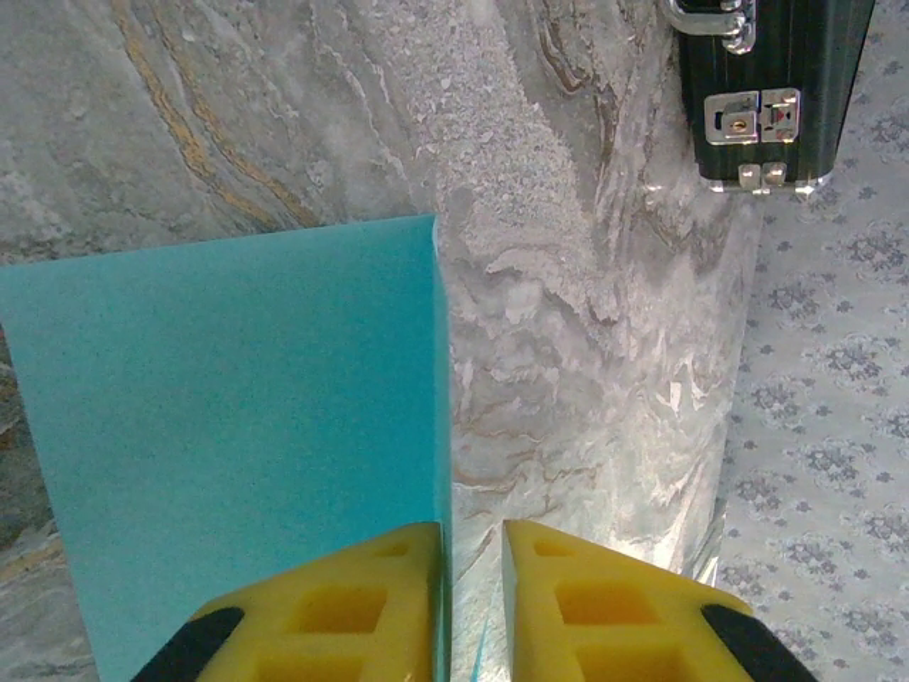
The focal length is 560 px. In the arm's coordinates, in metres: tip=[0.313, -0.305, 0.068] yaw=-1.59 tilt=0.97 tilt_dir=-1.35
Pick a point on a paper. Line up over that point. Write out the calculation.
Paper: at (235, 397)
Where the gripper would land: (290, 473)
Offset right in the image ≈ -0.010 m
Offset up in the image ≈ 0.021 m
Image right, in the arm's axes = (cos(yaw), sin(yaw)) = (cos(-1.59), sin(-1.59)) = (-0.019, -1.000)
Image up, in the arm's axes = (-sin(yaw), cos(yaw)) = (1.000, -0.019)
Move = offset right * image right + offset up * image up = -0.010 * (-0.019, -1.000) + 0.021 * (1.000, -0.019) = (0.021, 0.010) m
New position = tip + move = (0.313, -0.305) + (0.021, 0.010) = (0.334, -0.295) m
Length of the move = sqrt(0.021^2 + 0.010^2) = 0.023 m
Lined up before moving (within 0.02 m)? 0.023 >= 0.02, so no
